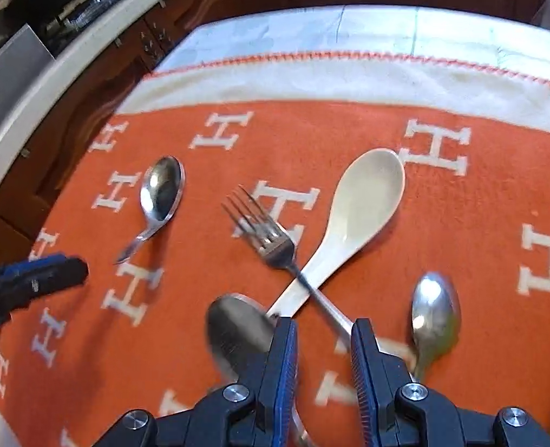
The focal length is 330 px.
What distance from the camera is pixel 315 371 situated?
0.156 m

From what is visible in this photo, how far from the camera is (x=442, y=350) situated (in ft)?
0.440

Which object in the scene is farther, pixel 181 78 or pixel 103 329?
pixel 181 78

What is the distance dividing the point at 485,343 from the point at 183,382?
16.8 centimetres

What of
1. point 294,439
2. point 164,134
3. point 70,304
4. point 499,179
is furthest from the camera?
point 164,134

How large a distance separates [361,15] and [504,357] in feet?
1.238

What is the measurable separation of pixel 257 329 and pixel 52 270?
0.125 m

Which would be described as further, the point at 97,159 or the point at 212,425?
the point at 97,159

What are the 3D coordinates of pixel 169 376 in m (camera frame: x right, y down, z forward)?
(-0.067, 0.091, 0.182)

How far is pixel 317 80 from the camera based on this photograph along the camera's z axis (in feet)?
0.902

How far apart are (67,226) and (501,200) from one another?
1.234 ft

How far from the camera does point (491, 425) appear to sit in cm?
5.8

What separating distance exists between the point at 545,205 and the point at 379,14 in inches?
11.52

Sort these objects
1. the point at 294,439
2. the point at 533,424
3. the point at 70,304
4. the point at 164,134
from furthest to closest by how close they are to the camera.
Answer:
the point at 164,134
the point at 70,304
the point at 294,439
the point at 533,424

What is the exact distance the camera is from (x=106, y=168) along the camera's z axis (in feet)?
1.057

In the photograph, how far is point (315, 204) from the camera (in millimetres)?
207

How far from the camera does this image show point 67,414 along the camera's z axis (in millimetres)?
193

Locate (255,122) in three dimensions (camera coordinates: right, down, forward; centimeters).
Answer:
(-1.7, -8.4, 27.0)

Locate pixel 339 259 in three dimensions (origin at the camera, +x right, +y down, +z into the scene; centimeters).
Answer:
(3.4, 1.9, 17.4)

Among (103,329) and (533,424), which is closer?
(533,424)

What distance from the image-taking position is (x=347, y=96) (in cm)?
25.1

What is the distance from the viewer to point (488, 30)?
0.261 m

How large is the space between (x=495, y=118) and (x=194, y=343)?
255mm
